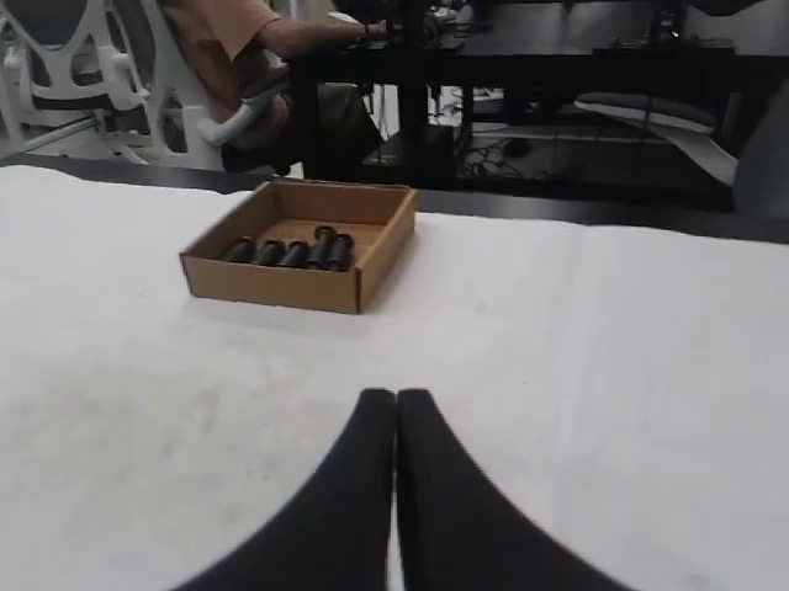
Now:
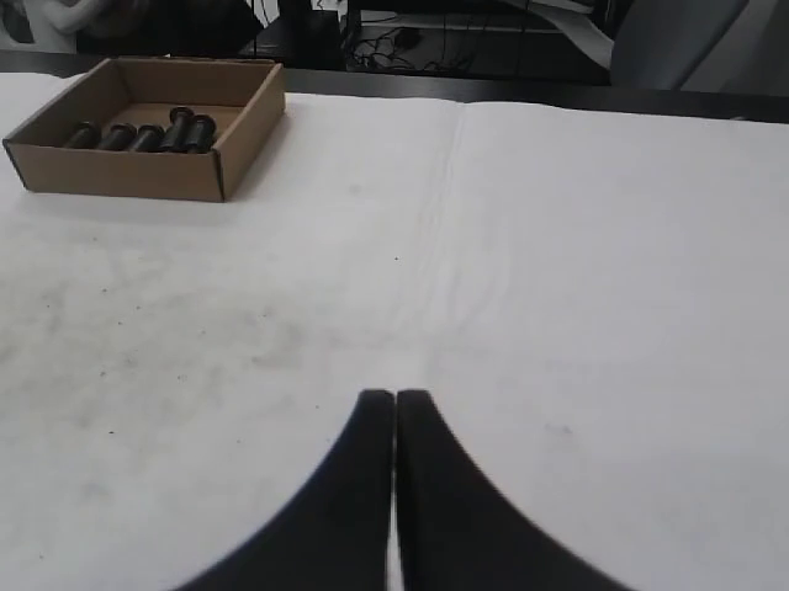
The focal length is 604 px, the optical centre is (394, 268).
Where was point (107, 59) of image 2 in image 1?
[266, 182]
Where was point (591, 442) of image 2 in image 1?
out of view
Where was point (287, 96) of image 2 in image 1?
[417, 215]
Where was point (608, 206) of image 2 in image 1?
[743, 341]
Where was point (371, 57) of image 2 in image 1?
[481, 164]
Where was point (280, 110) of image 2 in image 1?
[411, 228]
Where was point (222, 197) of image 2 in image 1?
[357, 309]
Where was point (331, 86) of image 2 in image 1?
[456, 207]
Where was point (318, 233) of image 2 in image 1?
[445, 350]
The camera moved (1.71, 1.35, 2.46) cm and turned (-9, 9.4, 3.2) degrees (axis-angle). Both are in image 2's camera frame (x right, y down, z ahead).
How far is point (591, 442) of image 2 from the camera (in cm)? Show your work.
Same point in image 1: out of view, so can't triangulate
Depth by eye ~ 27.0 cm
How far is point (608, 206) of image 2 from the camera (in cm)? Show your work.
Same point in image 1: (743, 341)
Lens distortion: small
Without the rotation = (743, 341) rotated by (9, -9.4, -3.2) degrees = (621, 228)
Disparity in y = 228 - 206 = 22 px
Pixels from centre = 228 - 268 = -40 px
Depth = (focal length * move down - pixels from centre * move ahead) / disparity = (604 * 1.35 - (-40) * 2.46) / 22 = (815.4 - (-98.4)) / 22 = 913.8 / 22 = 41.5 cm
